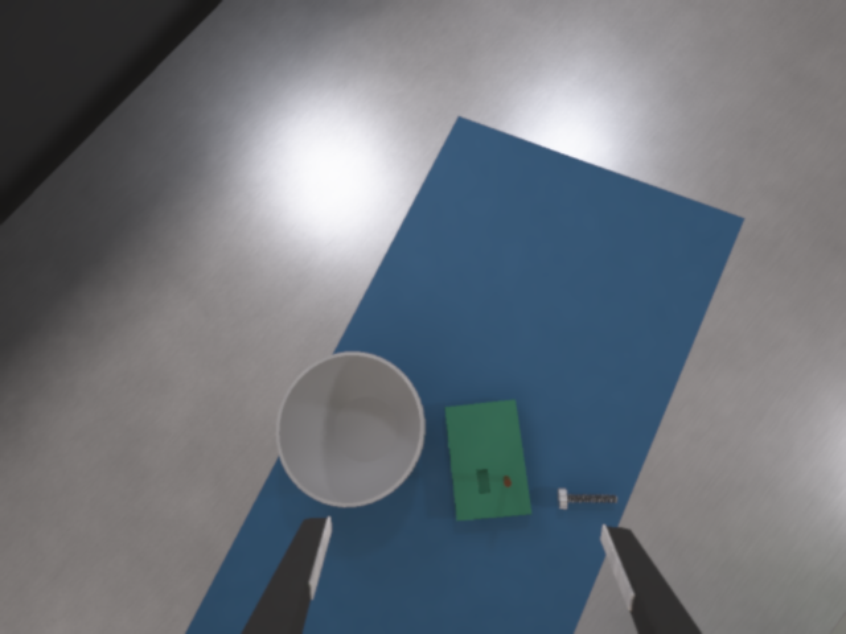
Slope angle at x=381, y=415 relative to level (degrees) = 0
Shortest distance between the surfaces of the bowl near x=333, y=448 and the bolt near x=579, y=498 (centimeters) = 10.3
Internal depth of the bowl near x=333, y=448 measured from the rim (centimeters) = 4.9
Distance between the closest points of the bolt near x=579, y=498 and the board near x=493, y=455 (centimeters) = 2.0
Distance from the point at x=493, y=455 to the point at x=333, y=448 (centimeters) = 12.5
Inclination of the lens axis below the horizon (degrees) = 74
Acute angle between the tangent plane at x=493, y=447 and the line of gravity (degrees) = 90
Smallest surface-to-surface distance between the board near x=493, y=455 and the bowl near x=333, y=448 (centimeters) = 2.0
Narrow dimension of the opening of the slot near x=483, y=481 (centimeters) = 0.8
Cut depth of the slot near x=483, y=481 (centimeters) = 0.4
